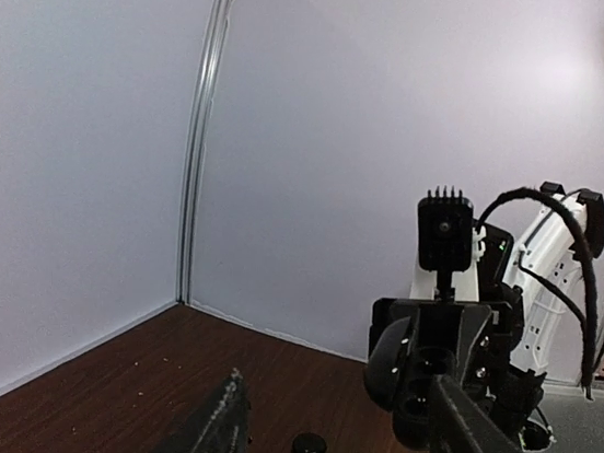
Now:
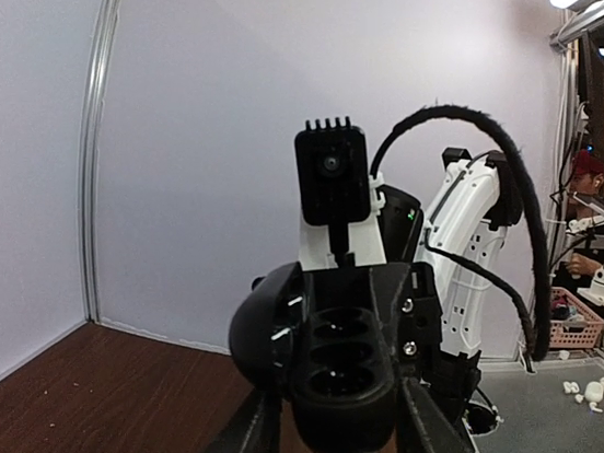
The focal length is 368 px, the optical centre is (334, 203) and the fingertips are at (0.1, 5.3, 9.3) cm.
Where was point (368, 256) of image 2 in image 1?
[465, 293]
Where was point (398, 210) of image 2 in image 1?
[492, 243]
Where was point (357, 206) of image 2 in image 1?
[460, 260]
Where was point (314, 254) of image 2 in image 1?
[423, 287]
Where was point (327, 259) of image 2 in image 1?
[433, 292]
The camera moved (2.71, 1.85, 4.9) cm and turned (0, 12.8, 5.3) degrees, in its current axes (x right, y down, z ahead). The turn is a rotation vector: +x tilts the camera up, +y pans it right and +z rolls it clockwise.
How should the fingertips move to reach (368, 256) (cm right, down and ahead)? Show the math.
In image 1: (465, 293)
Lens distortion: too large to triangulate
Depth by eye ~ 20.0 cm
Right of the camera = (x - centre x) * depth / focal length = (368 - 334) * 20.0 / 368 = 1.8 cm
Down from the camera = (y - centre y) * depth / focal length = (256 - 203) * 20.0 / 368 = 2.9 cm
From the fingertips = (right, down, depth) - fingertips = (1.8, 2.9, 20.0) - (0.1, 5.3, 9.3) = (1.7, -2.4, 10.7) cm
Between the fingers? no
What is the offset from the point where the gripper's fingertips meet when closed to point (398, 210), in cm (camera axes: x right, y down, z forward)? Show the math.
In image 1: (492, 243)
Lens distortion: small
Corrected for the turn = (492, 243) rotated by (0, -12.8, -5.3) degrees = (405, 230)
Disparity in y = 230 - 210 = 20 px
Pixels from centre = 230 - 203 = 27 px
Depth = (focal length * move down - pixels from centre * move ahead) / disparity = (368 * 1.85 - 27 * 4.9) / 20 = (680.8 - 132.3) / 20 = 548.5 / 20 = 27.4 cm
Right of the camera = (x - centre x) * depth / focal length = (398 - 334) * 27.4 / 368 = 4.8 cm
Down from the camera = (y - centre y) * depth / focal length = (210 - 203) * 27.4 / 368 = 0.5 cm
From the fingertips = (right, down, depth) - fingertips = (4.8, 0.5, 27.4) - (0.1, 5.3, 9.3) = (4.7, -4.8, 18.1) cm
Between the fingers? no
